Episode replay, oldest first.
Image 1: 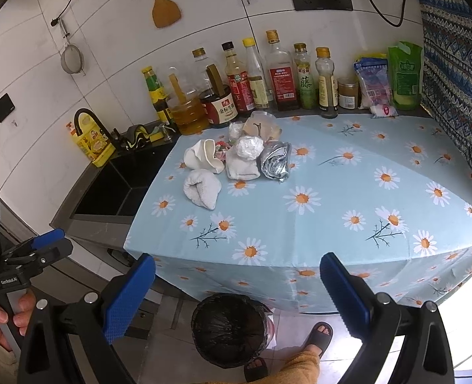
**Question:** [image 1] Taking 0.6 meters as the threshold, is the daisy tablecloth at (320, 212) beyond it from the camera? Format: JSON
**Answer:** {"answer": false}

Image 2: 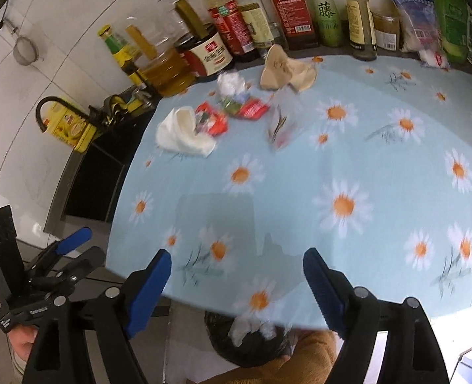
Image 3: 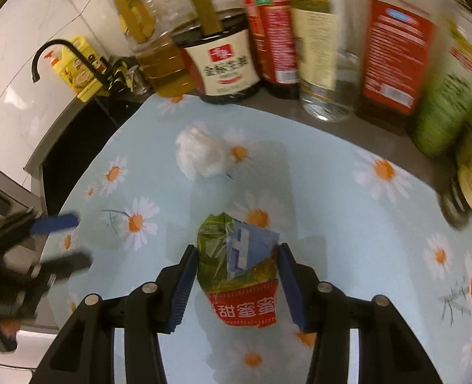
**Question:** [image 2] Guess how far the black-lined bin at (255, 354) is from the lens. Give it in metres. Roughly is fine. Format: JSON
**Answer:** {"answer_m": 0.45}

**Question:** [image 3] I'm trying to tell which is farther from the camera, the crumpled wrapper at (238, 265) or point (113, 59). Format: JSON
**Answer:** {"answer": "point (113, 59)"}

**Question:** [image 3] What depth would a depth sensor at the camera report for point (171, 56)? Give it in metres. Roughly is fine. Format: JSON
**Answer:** {"answer_m": 0.24}

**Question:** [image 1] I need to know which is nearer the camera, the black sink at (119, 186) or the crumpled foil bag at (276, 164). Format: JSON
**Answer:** {"answer": "crumpled foil bag"}

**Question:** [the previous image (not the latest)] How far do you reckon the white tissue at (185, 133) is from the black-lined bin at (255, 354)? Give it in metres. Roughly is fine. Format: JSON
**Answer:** {"answer_m": 0.60}

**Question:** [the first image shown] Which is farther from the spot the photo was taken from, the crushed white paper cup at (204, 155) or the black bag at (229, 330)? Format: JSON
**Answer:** {"answer": "black bag"}

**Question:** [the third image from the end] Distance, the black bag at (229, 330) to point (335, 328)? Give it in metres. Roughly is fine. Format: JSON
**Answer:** {"answer_m": 0.61}

